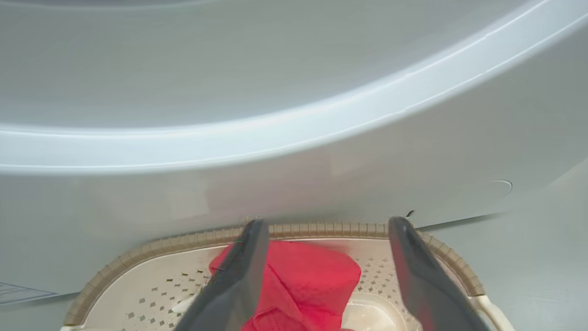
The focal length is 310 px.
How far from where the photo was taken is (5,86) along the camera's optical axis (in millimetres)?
115

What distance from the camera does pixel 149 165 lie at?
13.5cm

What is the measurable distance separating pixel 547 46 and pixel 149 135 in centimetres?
16.7

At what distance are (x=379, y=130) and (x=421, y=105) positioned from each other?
0.021 meters

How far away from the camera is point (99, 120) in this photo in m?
0.133

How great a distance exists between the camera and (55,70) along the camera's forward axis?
0.113 m

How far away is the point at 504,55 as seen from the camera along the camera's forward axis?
0.118 meters

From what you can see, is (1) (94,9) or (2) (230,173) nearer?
(1) (94,9)

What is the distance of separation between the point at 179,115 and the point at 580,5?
0.159m

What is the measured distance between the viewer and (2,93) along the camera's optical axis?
0.117 meters

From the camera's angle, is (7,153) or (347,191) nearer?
(7,153)

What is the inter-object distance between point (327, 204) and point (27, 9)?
150 mm

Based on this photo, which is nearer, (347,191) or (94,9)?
(94,9)

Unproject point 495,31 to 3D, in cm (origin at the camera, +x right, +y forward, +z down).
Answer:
(7.8, 11.5, -5.2)

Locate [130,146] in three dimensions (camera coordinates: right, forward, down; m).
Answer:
(-0.068, 0.137, -0.008)

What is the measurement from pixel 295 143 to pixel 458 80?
74mm

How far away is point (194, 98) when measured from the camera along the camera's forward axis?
0.426 feet

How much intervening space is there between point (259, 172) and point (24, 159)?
0.092 meters

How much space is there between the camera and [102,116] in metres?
0.131

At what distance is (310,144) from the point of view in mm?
137

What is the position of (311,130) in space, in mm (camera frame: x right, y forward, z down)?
(8, 137, -15)
